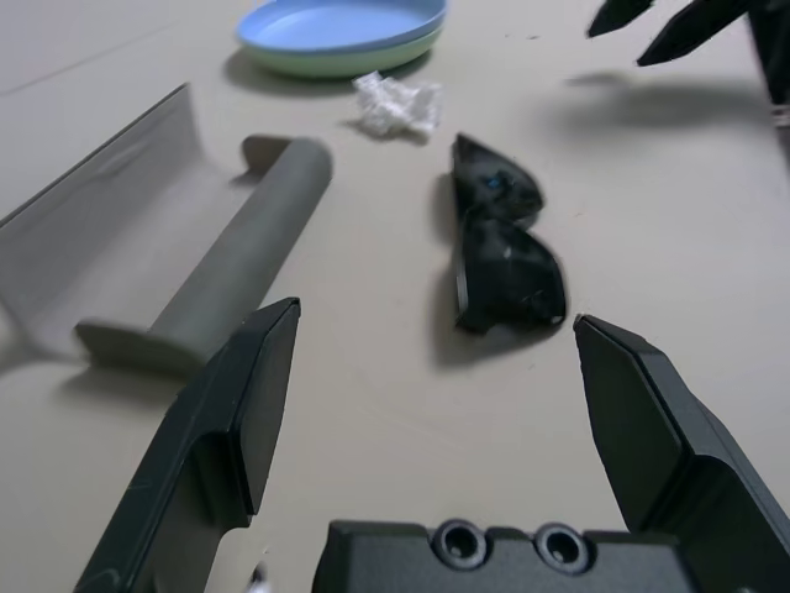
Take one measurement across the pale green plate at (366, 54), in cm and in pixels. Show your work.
True size ≈ 14.2 cm
Edges: (261, 63), (427, 50)
Size in the image = √((427 - 261)² + (63 - 50)²) = 167 px
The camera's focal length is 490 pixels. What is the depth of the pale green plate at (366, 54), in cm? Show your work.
Distance = focal length · true size / size in the image = 490 · 14.2 / 167 = 41.7 cm
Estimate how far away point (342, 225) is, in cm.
26.4
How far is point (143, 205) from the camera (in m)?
0.253
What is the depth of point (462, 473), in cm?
16.7
